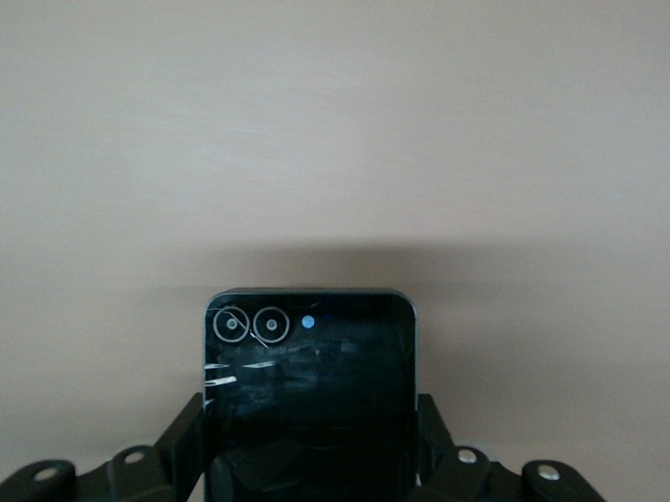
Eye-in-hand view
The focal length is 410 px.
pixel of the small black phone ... (x=310, y=378)
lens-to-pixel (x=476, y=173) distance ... 19.2 cm
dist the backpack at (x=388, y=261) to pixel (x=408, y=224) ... no backpack in view
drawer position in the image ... no drawer visible
